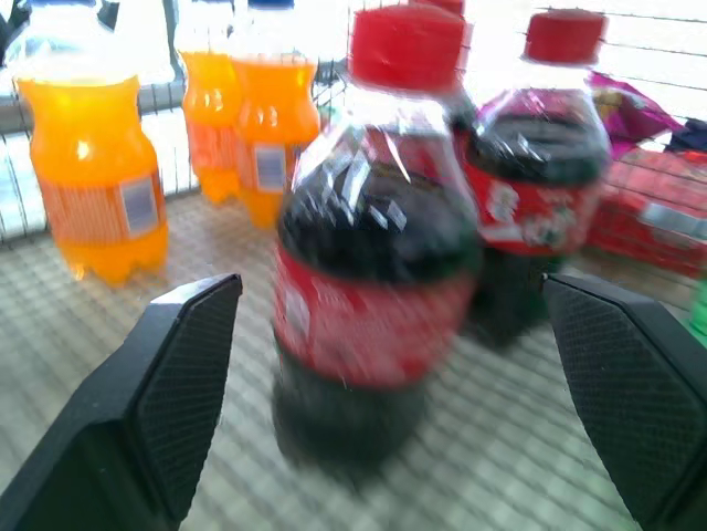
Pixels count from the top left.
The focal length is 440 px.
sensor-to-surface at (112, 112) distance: 22.0 centimetres
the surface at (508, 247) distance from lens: 19.5 centimetres
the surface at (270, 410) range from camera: 19.6 centimetres
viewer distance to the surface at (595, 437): 7.9 centimetres
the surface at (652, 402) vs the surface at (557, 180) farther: the surface at (557, 180)
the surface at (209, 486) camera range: 16.5 centimetres
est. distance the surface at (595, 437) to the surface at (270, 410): 14.7 centimetres
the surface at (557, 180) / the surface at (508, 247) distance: 3.4 centimetres
